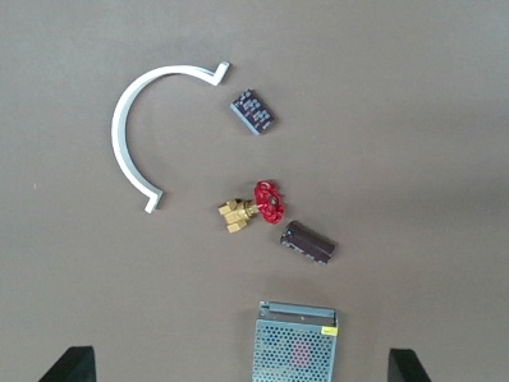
Prompt: If you want to line up with the capacitor at <307, 243>, is it a left or a right move? Tell me briefly.
Response: Pretty sure it's right.

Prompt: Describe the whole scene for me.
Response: Several hardware parts are spread out on a plain grey-brown surface: a white C-shaped piece, two dark cylindrical capacitors, a brass valve with a red handle, and a perforated metal box that looks like a power supply. The box is cut off by the bottom edge of the photo. Two dark gripper tips show at the bottom left and right.

Prompt: Please estimate how far the capacitor at <307, 243> lies ahead of the gripper tips along its pointing axis. Tell me briefly.
Response: 42.7 centimeters more.

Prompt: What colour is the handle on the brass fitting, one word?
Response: Red

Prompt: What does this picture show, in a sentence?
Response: An overhead view of a few electronic and plumbing parts laid out on a plain surface, with gripper tips at the bottom edge.

